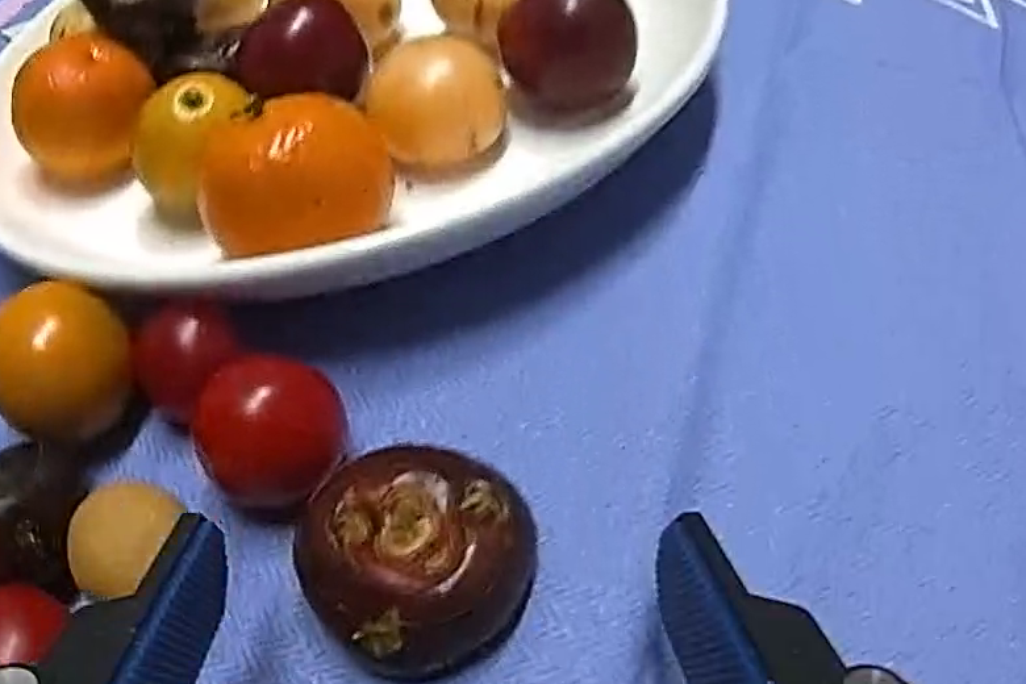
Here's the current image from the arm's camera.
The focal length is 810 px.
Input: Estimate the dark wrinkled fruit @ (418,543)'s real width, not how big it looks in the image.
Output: I'd say 4.1cm.
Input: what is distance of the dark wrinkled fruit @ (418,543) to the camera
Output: I'd say 13.1cm.
